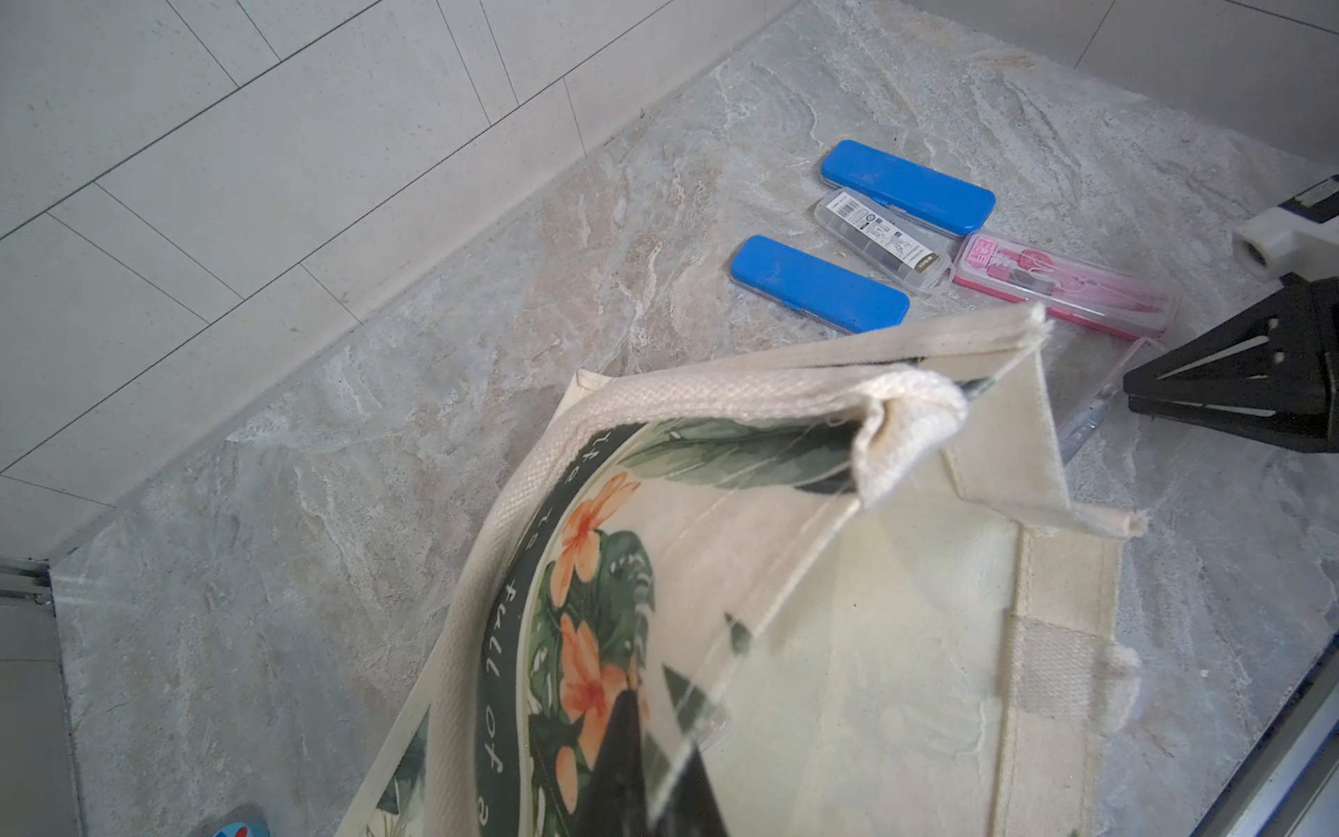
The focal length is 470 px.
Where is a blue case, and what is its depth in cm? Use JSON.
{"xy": [811, 286], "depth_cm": 42.6}
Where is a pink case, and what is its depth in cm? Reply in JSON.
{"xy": [1090, 294], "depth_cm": 38.4}
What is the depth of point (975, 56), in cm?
52.4
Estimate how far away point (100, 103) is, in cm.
32.3
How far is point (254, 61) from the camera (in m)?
0.356
